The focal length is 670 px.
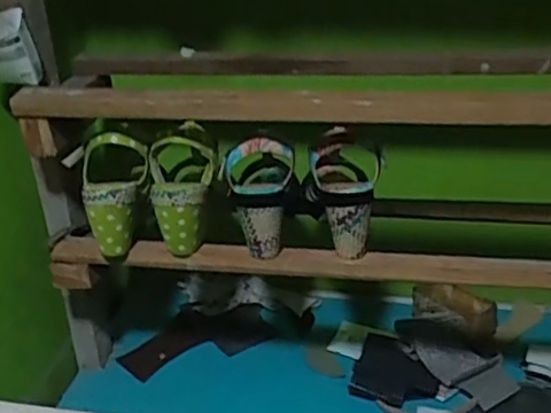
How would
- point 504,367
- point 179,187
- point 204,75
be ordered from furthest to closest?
point 504,367 > point 204,75 > point 179,187

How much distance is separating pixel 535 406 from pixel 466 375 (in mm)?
95

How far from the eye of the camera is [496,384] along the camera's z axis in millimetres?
912

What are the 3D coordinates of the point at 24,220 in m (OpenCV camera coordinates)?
(-0.349, 0.020, 0.926)

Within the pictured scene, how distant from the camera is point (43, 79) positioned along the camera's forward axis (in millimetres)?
793

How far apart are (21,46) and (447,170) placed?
0.665 m

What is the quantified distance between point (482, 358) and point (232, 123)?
505mm

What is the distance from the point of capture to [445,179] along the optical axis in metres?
1.113

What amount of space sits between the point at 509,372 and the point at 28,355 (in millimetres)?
680

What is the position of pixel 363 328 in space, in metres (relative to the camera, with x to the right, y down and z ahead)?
(0.139, 0.194, 1.053)

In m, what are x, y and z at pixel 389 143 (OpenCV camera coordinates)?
(0.168, -0.092, 0.978)

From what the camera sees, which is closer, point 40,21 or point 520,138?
point 40,21

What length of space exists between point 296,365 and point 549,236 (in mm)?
405

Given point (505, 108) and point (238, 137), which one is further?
point (238, 137)

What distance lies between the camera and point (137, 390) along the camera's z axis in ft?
3.258

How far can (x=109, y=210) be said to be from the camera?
764mm

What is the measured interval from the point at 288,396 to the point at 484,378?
278 mm

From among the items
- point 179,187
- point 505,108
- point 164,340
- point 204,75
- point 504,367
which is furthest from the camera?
point 164,340

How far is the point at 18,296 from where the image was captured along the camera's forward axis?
93.3 cm

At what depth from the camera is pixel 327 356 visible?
39.57 inches

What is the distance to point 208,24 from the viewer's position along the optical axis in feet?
3.829

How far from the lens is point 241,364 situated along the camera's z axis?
1008mm

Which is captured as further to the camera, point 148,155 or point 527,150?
point 527,150
